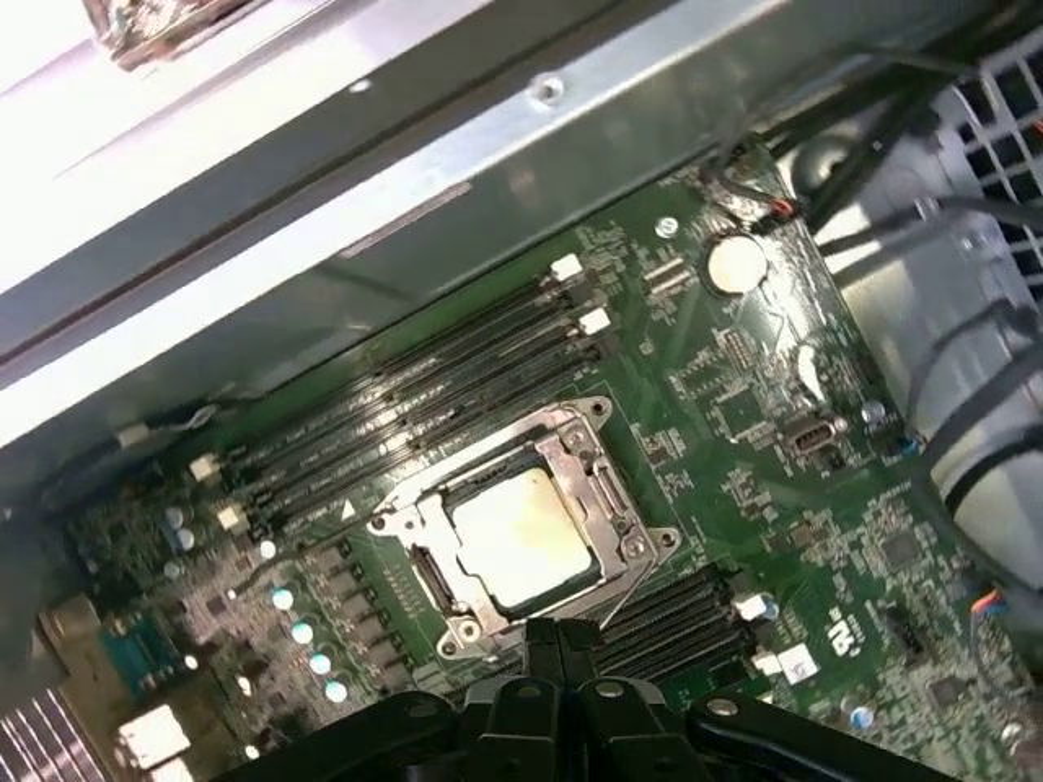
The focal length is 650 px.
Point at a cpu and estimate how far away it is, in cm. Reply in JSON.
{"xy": [520, 546], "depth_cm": 24.0}
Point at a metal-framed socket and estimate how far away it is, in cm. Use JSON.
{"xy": [571, 448], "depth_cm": 23.8}
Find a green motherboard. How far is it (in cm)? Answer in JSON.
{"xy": [734, 375], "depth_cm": 23.9}
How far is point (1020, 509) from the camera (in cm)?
25.1
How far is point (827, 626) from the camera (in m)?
0.245
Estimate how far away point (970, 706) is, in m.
0.245
